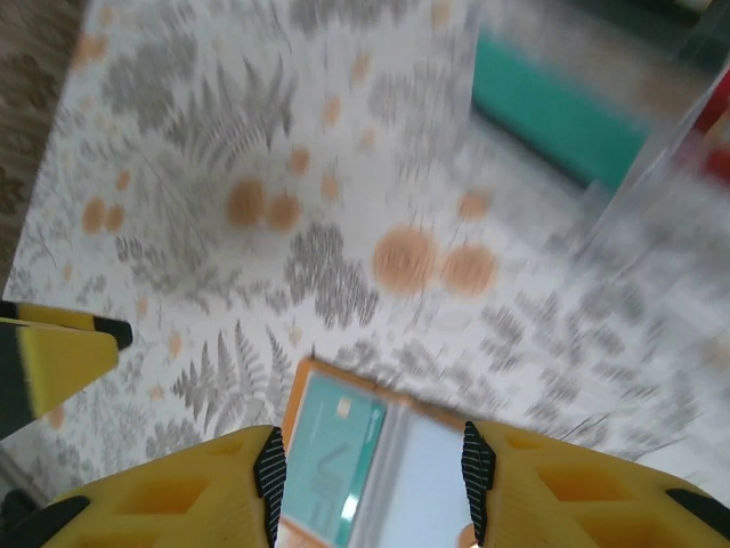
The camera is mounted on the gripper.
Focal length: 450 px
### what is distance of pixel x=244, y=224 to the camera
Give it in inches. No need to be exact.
14 in

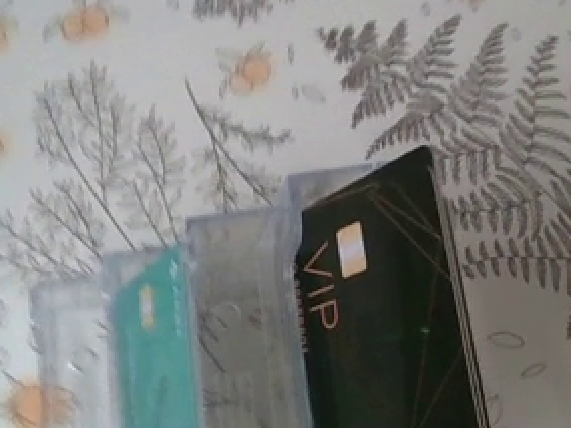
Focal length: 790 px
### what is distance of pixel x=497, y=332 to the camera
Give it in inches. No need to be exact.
10 in

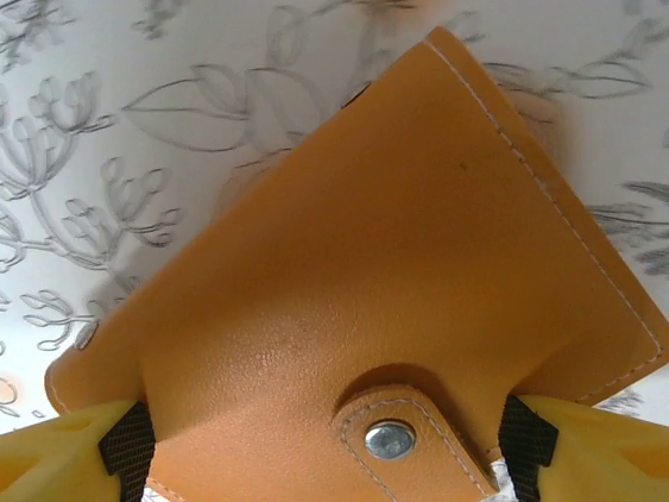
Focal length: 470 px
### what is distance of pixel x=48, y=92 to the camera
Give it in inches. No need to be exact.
4 in

